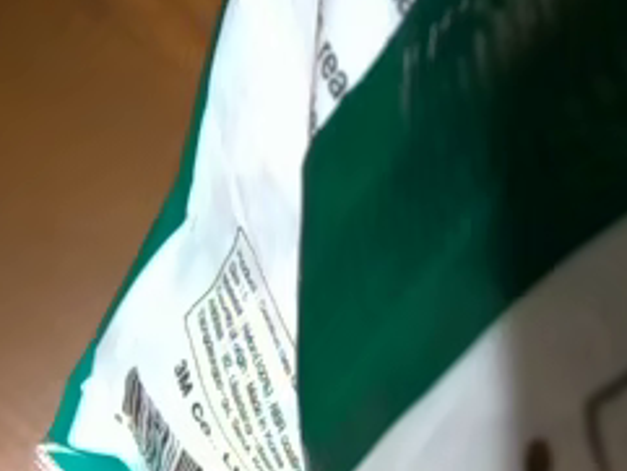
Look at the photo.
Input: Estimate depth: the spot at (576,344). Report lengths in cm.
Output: Roughly 6.2 cm.
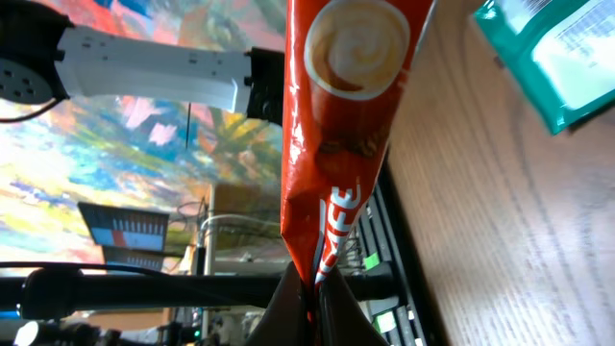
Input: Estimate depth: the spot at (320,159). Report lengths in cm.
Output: Roughly 6.2 cm.
